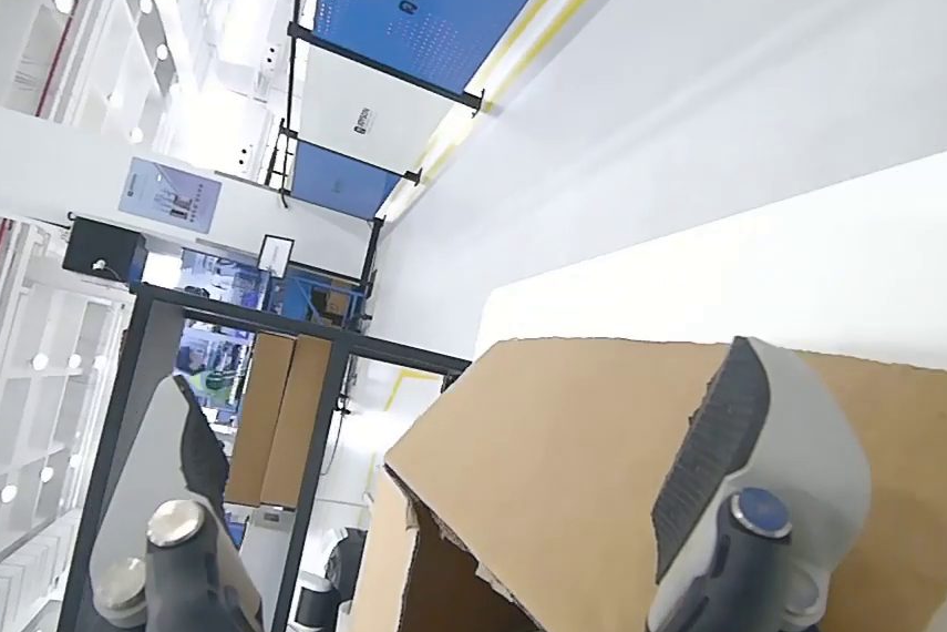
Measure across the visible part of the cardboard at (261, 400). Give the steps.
Real size ≈ 27.9 cm
Endpoints: (240, 503), (276, 335)
Size in pixels = √((276 - 240)² + (503 - 335)²) = 172 px
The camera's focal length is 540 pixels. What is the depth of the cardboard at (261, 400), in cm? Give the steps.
Depth = focal length · real size / size in pixels = 540 · 27.9 / 172 = 87.6 cm
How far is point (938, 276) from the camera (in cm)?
21.3
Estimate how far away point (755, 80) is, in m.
1.17
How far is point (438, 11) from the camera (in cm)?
214.7
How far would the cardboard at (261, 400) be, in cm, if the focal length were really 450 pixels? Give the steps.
Depth = focal length · real size / size in pixels = 450 · 27.9 / 172 = 73.0 cm
